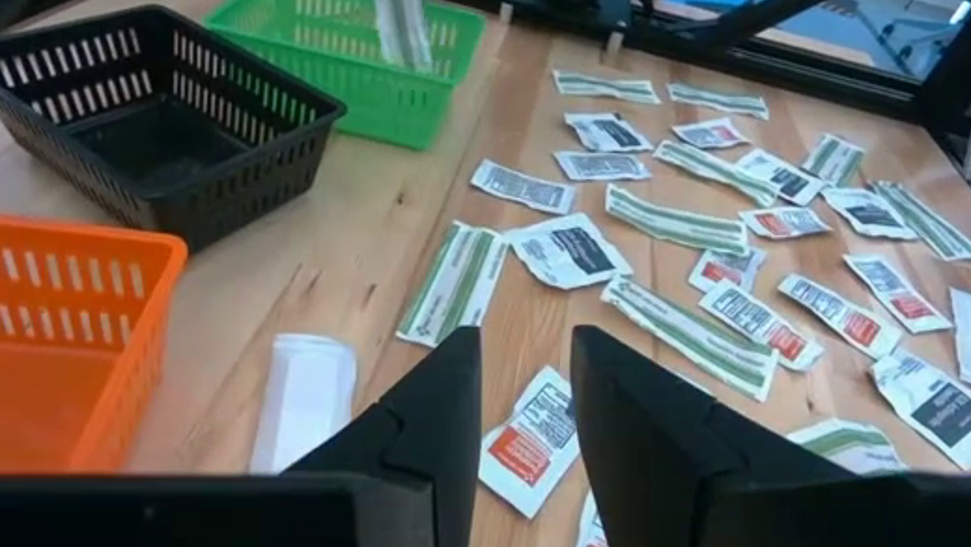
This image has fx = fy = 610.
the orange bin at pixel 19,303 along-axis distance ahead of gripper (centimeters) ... 11
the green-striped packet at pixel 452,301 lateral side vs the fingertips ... left
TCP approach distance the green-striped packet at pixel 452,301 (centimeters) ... 17
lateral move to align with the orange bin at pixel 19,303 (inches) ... left by 7
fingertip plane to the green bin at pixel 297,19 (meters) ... 0.38
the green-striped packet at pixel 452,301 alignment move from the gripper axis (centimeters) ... left by 2, down by 7
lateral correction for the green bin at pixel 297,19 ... left
